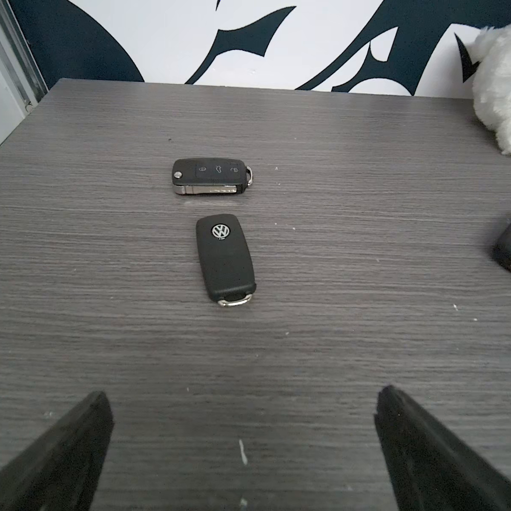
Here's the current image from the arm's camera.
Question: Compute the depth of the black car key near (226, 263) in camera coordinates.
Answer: Roughly 19.0 centimetres.

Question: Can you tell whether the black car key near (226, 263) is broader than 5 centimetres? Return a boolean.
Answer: False

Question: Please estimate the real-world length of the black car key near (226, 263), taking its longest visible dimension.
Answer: I make the black car key near (226, 263) about 6.6 centimetres.

